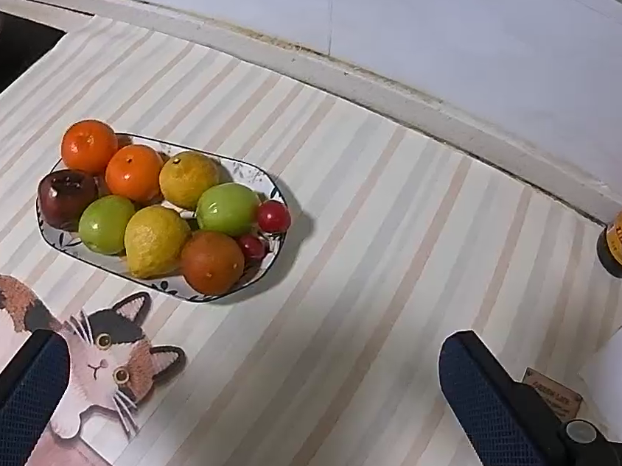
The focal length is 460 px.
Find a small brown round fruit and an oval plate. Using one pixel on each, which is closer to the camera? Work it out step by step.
Small brown round fruit: at (212, 258), depth ≈ 37.1 cm
Oval plate: at (237, 171), depth ≈ 47.1 cm
Depths: 37.1 < 47.1
Answer: small brown round fruit
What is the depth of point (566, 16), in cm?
30.3
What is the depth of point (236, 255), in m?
0.380
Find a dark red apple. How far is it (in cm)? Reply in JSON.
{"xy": [65, 191], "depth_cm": 42.2}
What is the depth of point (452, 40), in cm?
40.4
